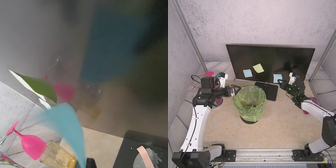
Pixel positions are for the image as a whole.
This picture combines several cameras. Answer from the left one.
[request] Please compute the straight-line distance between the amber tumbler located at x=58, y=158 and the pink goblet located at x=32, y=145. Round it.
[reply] Approximately 13 centimetres
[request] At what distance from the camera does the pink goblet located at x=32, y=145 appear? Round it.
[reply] Approximately 56 centimetres
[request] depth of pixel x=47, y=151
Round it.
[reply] Approximately 50 centimetres
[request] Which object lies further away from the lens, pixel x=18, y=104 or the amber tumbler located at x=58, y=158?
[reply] Pixel x=18, y=104
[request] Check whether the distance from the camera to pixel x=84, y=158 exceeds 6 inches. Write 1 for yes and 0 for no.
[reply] 0
